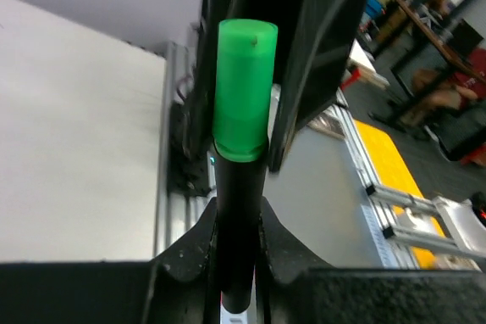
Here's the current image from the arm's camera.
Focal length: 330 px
Input: wondering how long the bright green cap is
Output: I'd say 3.7 centimeters.
Input: The bright green cap — how wide is it in reality?
Output: Probably around 1.4 centimeters.
Input: Estimate the distance from the camera to the bright green cap.
Output: I'd say 7.7 centimeters.
